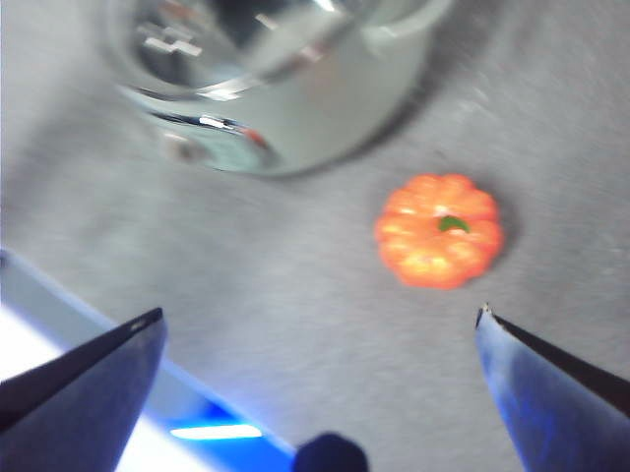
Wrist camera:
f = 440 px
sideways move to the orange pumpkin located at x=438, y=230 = Right by 8 centimetres.
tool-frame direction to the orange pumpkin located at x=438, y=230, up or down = Down.
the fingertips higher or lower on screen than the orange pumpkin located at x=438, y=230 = Lower.
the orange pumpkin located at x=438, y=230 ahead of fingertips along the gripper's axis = 16 centimetres.
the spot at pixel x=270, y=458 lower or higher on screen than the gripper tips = Lower.
